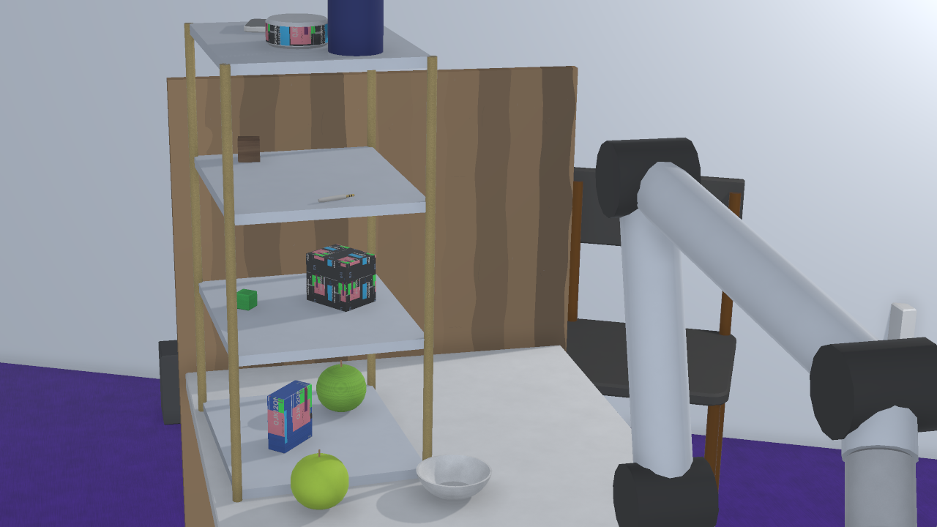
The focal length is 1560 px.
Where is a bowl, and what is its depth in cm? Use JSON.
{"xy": [454, 476], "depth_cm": 218.0}
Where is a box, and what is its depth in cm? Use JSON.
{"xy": [289, 416], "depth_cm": 221.9}
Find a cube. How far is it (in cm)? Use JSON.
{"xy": [248, 148], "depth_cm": 224.4}
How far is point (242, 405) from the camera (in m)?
2.386
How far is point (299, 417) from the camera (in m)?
2.242
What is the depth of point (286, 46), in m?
2.037
